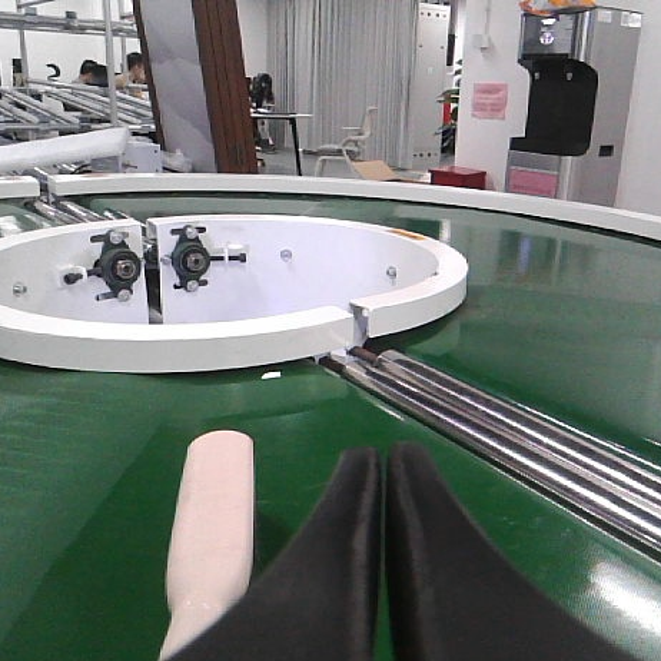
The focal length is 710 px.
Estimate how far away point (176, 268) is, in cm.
112.6
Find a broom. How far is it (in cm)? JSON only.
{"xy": [209, 530], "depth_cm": 32.8}
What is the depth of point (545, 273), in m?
1.05
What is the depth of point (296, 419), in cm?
56.1
